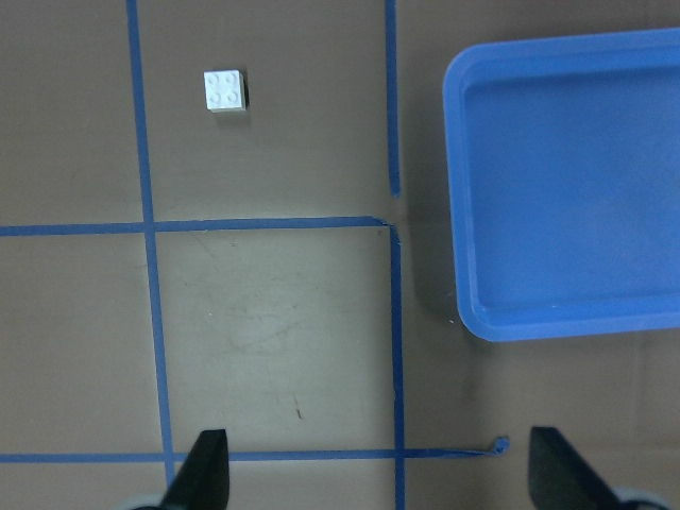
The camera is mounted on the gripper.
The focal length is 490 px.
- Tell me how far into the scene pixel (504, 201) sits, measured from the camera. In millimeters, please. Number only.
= 474
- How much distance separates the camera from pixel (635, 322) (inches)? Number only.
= 18.1
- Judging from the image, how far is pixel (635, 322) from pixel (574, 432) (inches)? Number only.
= 5.3
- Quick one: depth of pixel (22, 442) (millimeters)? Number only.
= 517
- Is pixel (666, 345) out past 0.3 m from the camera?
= yes
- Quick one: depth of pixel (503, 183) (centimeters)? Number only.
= 47.2
